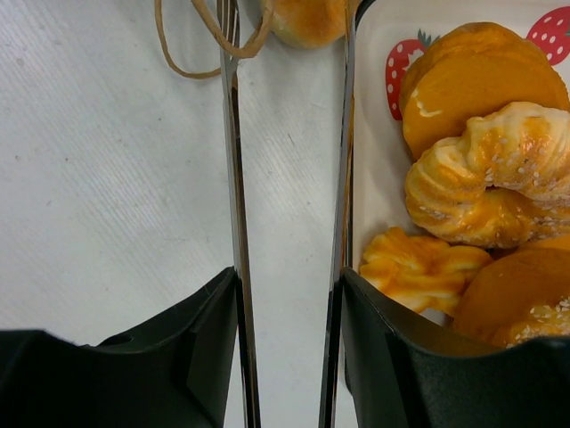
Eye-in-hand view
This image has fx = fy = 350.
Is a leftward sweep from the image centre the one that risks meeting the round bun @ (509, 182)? no
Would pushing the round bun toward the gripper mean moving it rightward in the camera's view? no
